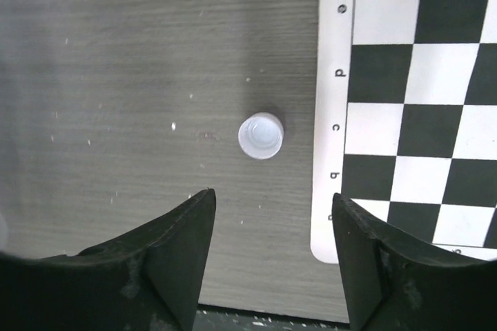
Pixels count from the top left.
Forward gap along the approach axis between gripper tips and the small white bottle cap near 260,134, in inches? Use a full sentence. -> The approach-axis offset between the TCP and the small white bottle cap near 260,134 is 2.8 in.
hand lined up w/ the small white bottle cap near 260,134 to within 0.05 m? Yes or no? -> Yes.
